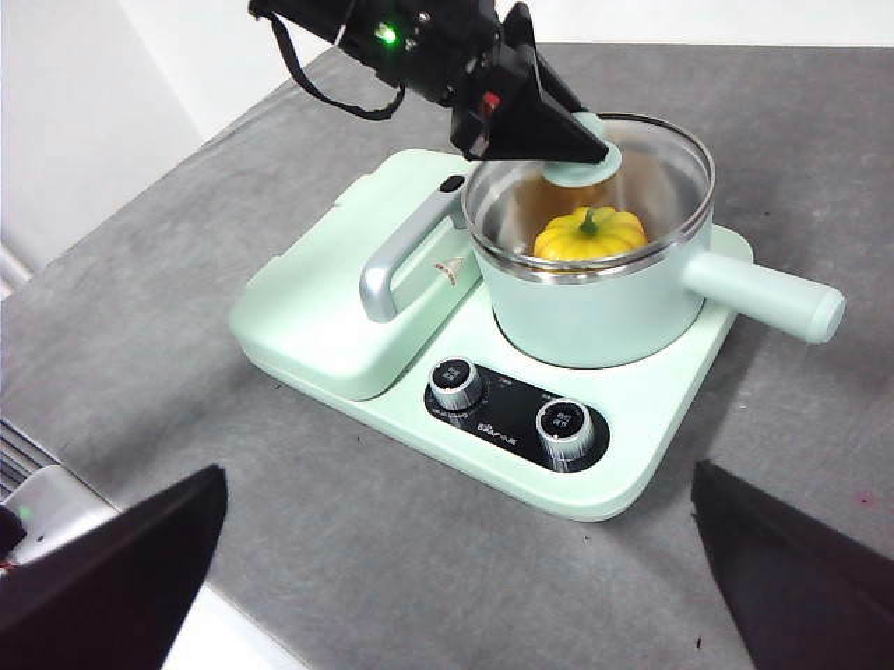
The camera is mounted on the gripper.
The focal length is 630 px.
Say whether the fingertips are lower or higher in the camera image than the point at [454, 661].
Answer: higher
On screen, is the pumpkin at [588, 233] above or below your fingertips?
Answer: above
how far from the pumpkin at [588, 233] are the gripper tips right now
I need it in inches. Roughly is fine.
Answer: 13 in
